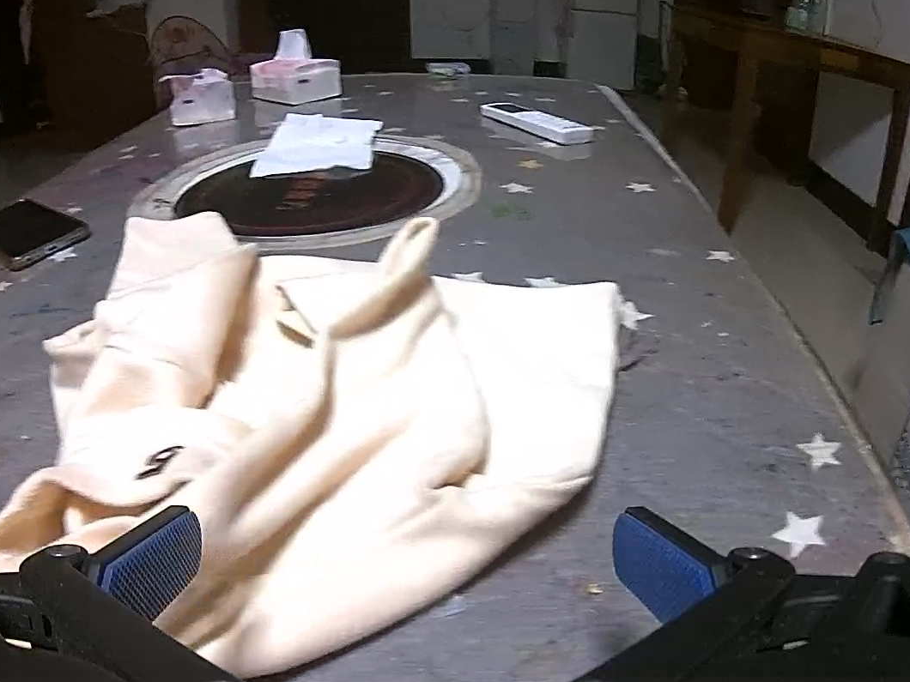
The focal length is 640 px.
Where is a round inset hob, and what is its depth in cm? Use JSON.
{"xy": [336, 199], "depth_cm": 52.0}
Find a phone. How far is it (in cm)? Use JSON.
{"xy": [21, 234], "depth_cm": 47.4}
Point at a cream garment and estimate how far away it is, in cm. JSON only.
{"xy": [374, 428], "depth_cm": 24.0}
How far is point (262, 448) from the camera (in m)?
0.201
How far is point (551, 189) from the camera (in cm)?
51.9
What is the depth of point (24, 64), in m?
3.686
